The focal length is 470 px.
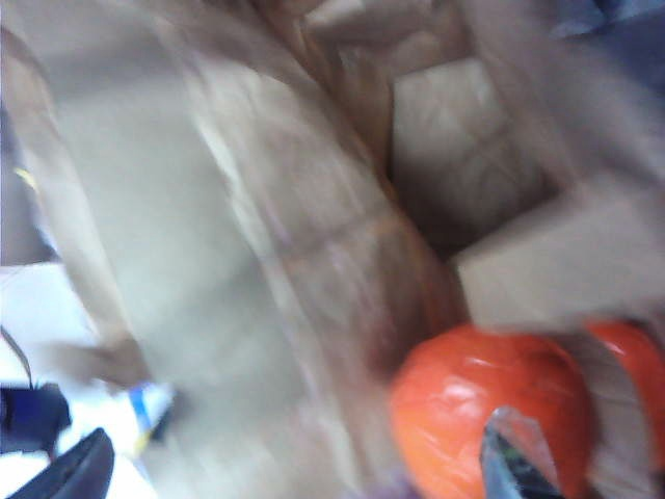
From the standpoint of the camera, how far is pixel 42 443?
426mm

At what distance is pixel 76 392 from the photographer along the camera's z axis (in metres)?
0.474

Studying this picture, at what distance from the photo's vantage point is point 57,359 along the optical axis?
1.624 ft

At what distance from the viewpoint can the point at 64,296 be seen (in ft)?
1.675

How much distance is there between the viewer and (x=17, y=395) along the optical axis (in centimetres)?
41.3

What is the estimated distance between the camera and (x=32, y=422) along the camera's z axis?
41.8 centimetres

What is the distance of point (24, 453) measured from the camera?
418 millimetres

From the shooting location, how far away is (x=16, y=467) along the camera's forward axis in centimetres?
45.8

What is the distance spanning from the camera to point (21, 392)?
0.418m
